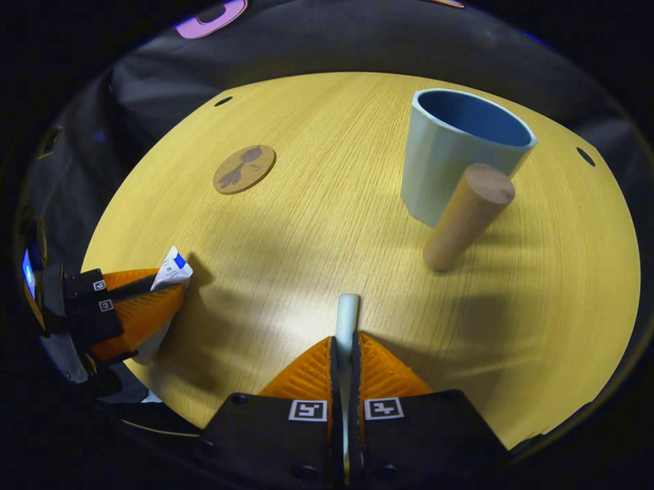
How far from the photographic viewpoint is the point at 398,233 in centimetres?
16.0

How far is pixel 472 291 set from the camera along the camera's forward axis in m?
0.128

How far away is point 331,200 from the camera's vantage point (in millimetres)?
186

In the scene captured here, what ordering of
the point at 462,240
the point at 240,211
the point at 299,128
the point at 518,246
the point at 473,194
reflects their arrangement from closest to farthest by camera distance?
the point at 473,194 < the point at 462,240 < the point at 518,246 < the point at 240,211 < the point at 299,128

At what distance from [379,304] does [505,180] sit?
11.5 centimetres

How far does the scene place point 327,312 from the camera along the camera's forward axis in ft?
0.479

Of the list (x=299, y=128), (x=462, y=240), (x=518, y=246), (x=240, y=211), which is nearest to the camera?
(x=462, y=240)

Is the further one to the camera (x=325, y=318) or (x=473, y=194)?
(x=325, y=318)

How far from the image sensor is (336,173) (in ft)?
0.652

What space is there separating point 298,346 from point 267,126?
1.035 ft

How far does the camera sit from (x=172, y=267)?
0.514 feet

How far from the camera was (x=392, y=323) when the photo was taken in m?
0.133

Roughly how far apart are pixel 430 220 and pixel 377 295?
0.246ft

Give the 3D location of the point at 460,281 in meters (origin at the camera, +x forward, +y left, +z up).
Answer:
(0.133, -0.095, -0.029)

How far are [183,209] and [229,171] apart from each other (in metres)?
0.080

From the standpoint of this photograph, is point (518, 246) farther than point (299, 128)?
No

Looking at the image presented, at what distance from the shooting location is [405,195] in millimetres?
158

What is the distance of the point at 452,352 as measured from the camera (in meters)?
0.114

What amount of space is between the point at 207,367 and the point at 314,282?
0.136 meters

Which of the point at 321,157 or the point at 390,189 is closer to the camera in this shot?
the point at 390,189

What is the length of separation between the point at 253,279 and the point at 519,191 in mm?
270

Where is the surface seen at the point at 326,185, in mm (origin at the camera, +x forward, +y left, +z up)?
(195, 1, 62)

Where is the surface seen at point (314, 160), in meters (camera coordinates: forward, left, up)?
(0.213, 0.015, 0.101)
